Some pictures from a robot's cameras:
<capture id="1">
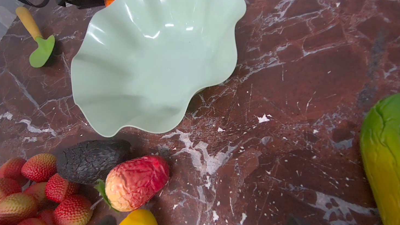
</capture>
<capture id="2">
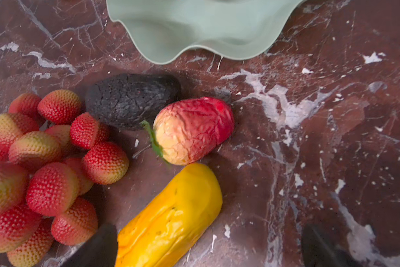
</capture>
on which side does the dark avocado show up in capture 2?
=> Left.
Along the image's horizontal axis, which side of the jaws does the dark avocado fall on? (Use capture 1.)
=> Left.
